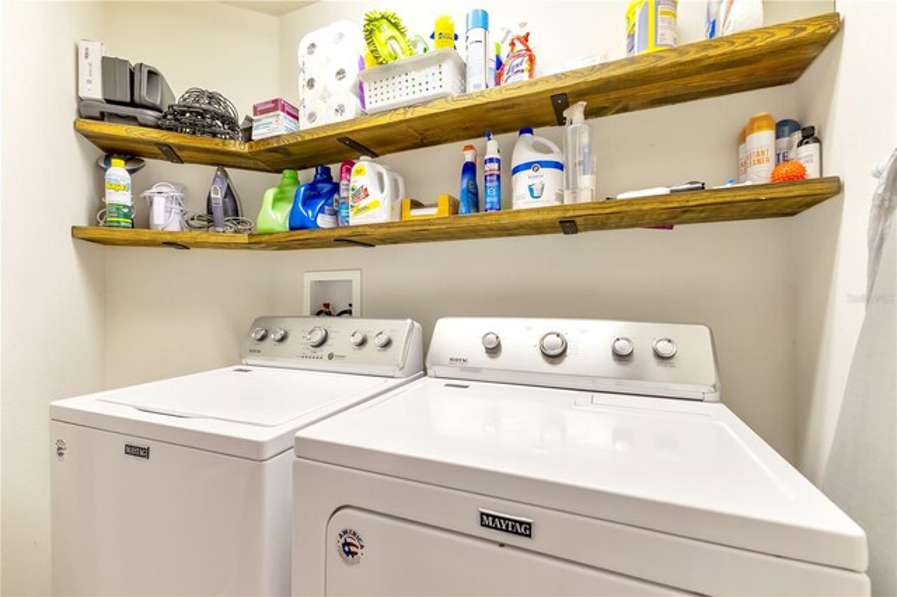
[INFO] the cleaning supply bottle seen at (578, 156) grip opening (feet): 0.3
[INFO] the white laundry detergent jug seen at (536, 173) real-world length (feet): 0.9
[INFO] object width the white laundry detergent jug seen at (536, 173) (feet): 0.6
[INFO] the white laundry detergent jug seen at (536, 173) ↔ the cleaning supply bottle seen at (578, 156) distance (feet): 0.5
